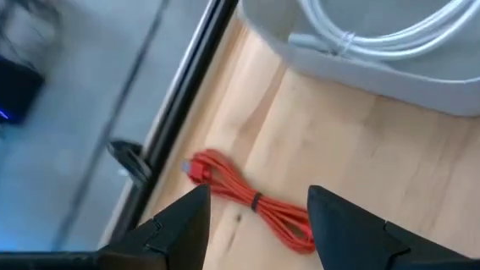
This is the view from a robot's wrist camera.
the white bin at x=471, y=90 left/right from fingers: 13.1 cm to the right.
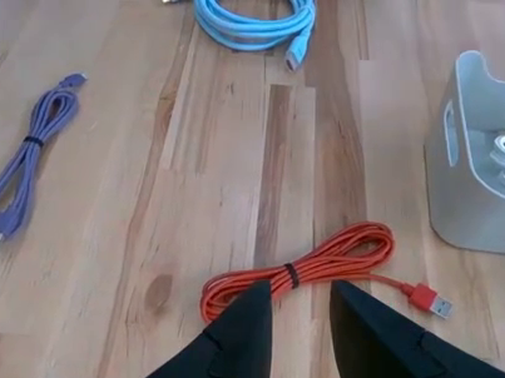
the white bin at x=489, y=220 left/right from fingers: 14.0 cm to the right.
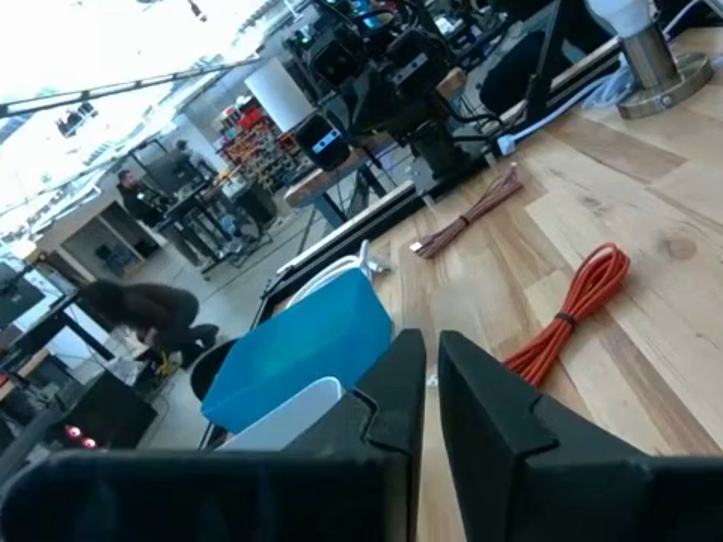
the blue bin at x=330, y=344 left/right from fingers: 6.4 cm to the left.
